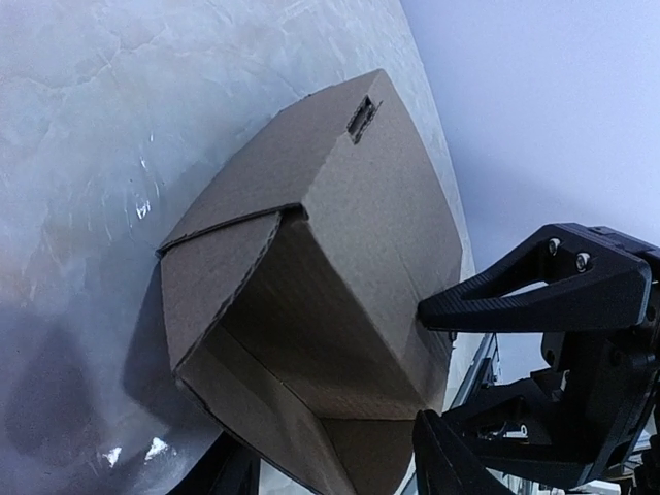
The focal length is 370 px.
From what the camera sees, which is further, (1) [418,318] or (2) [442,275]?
(2) [442,275]

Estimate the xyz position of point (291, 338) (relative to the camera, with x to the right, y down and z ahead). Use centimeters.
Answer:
(-1.3, 2.9, 11.3)

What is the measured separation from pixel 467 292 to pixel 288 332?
0.06 metres

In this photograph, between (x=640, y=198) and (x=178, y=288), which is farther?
(x=640, y=198)

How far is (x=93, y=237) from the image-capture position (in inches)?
3.63

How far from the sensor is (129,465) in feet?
0.28

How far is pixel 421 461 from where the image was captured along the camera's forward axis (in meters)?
0.09

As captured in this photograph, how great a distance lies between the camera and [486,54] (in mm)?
526

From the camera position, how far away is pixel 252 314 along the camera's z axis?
110 mm

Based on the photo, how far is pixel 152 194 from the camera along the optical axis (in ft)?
0.37

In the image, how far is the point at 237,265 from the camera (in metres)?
0.08

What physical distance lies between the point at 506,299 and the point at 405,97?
33.6 cm

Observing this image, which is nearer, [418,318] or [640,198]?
[418,318]

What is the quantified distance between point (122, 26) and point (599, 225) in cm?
63.0

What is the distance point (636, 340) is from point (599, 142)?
0.52 m

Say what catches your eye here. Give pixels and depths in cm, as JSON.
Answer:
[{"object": "box", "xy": [351, 237], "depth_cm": 9.5}]

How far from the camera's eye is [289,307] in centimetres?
10.2

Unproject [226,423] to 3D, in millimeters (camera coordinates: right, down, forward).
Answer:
(-26, 43, 79)
